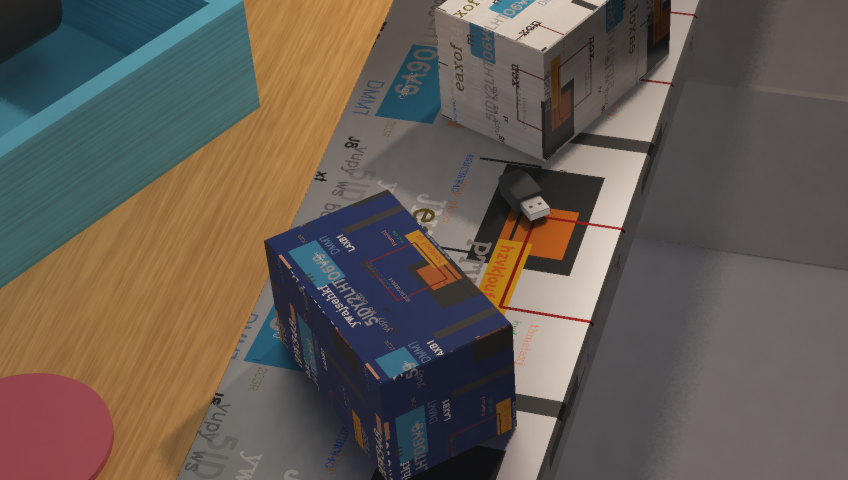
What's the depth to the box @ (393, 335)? Close to 30.5 inches.
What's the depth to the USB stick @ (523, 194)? Close to 36.7 inches.
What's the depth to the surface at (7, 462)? Close to 32.2 inches.
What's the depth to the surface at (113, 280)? Close to 36.0 inches.
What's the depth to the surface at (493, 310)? Close to 30.8 inches.
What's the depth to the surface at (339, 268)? Close to 31.9 inches.
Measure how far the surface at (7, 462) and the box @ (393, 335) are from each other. Estimated: 7.8 inches.
